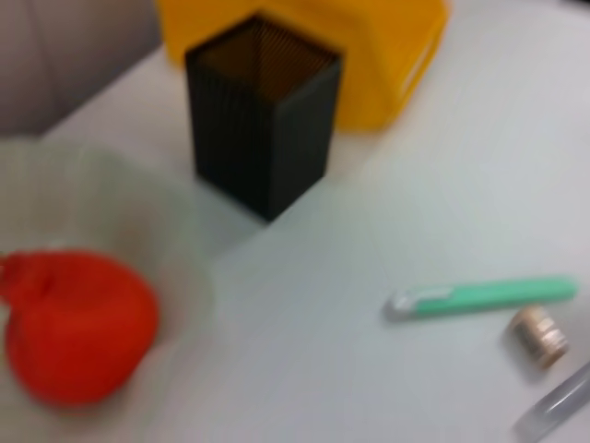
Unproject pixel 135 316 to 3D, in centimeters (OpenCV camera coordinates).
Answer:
(-7.6, 4.6, 27.8)

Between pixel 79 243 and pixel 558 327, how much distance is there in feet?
1.00

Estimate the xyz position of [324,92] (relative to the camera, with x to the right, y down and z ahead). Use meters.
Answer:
(0.021, -0.079, 0.338)

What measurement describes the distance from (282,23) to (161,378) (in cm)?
22.7

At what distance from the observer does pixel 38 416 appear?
29.4 cm

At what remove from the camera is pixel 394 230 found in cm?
39.2

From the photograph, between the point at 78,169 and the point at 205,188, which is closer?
the point at 78,169

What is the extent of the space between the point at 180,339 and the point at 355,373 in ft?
0.34

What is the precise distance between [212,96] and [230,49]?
3.7cm

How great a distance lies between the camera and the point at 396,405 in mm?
314

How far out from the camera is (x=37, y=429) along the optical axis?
0.29 meters

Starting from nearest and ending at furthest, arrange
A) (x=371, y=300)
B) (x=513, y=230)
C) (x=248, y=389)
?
(x=248, y=389) < (x=371, y=300) < (x=513, y=230)

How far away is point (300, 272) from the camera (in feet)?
1.19

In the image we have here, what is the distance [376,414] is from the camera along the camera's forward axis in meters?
0.31

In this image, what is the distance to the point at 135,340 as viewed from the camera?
276 mm

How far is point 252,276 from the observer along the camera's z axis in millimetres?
359

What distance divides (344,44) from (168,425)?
0.887 ft

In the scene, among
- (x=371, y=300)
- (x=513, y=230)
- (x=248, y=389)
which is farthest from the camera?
(x=513, y=230)

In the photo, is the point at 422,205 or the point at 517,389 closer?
the point at 517,389

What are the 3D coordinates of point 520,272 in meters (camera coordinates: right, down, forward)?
(0.155, 0.033, 0.378)

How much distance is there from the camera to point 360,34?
0.38 metres

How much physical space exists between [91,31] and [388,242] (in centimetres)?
32.9
